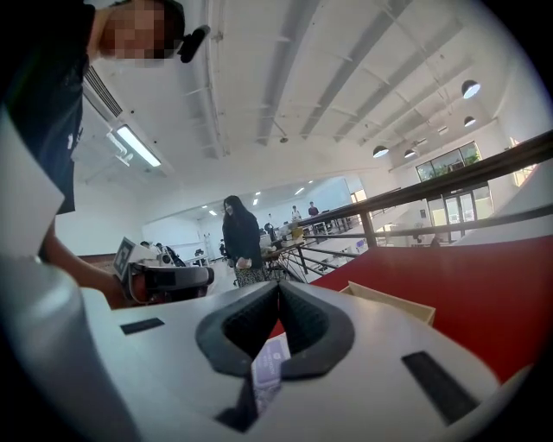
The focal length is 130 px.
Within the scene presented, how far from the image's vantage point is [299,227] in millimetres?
1748

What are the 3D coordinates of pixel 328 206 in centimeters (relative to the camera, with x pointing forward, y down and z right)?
(555.6, -44.5, 227.1)

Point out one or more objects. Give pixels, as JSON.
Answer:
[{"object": "pale label", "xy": [270, 363]}]

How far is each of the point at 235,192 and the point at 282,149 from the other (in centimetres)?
214.5

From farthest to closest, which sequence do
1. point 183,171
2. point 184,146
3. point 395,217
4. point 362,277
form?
point 395,217
point 183,171
point 184,146
point 362,277

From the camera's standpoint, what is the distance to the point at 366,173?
16.806 ft

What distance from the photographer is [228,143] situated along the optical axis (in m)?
3.22

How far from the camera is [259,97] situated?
2252mm

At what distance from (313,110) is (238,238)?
13.193 feet

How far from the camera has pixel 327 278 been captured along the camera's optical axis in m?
0.57

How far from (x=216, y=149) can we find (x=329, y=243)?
4.36 metres

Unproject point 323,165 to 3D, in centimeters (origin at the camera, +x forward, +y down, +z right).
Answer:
(454.2, -193.2, 171.7)

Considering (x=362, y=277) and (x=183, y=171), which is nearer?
(x=362, y=277)

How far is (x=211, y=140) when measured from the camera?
2.92m

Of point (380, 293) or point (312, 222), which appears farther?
point (312, 222)

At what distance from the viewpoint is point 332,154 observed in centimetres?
466.1

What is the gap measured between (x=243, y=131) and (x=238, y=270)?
11.376 ft

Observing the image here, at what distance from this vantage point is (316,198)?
5463 millimetres
